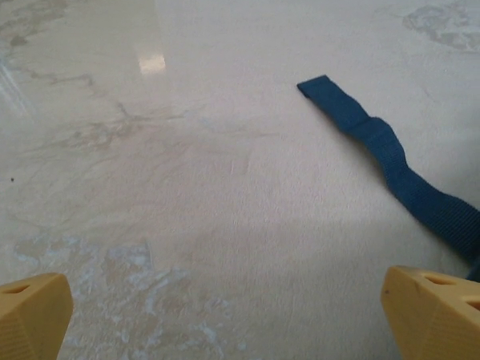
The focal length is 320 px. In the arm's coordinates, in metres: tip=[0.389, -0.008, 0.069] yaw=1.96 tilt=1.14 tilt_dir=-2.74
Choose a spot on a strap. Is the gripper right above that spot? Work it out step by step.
Strap: pixel (392, 159)
Where the gripper would land: (229, 330)
Offset right in the picture: about 0.098 m
Offset up in the picture: about 0.093 m
Picture right, in the arm's axes = (cos(yaw), sin(yaw)) = (cos(1.96), sin(1.96)) = (-0.379, 0.925)
Picture up, in the arm's axes = (-sin(yaw), cos(yaw)) = (-0.925, -0.379)
Move = offset right * picture right + offset up * picture up = 0.098 * (-0.379, 0.925) + 0.093 * (-0.925, -0.379) = (-0.123, 0.055) m
New position = tip + move = (0.389, -0.008) + (-0.123, 0.055) = (0.266, 0.047) m
Length of the move = sqrt((-0.123)^2 + 0.055^2) = 0.135 m
Lined up (within 0.02 m)? 0.135 >= 0.02, so no
